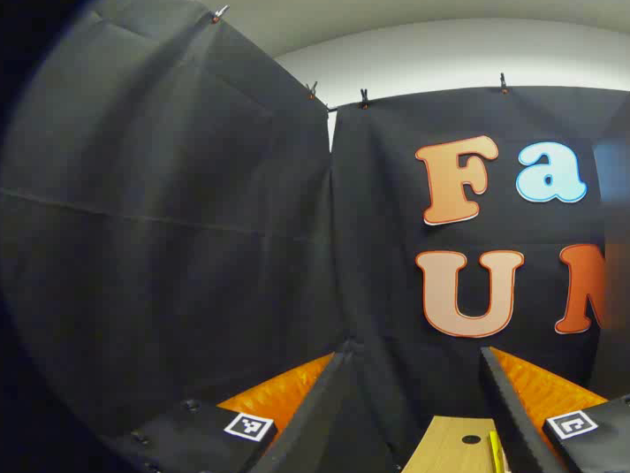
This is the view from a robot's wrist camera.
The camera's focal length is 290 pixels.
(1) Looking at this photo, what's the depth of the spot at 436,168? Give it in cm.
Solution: 82.0 centimetres
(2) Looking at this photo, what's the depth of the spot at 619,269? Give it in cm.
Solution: 30.9 centimetres
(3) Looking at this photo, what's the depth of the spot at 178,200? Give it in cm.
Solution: 50.9 centimetres
